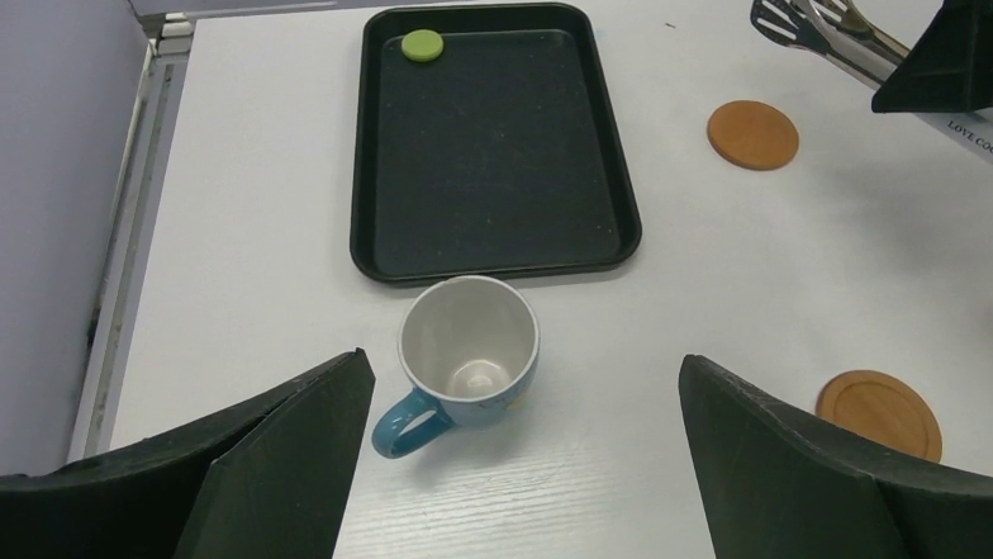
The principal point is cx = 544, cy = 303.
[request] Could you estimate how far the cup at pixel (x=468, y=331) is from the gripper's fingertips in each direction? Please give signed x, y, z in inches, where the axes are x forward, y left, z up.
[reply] (8.9, 1.9, -0.1)
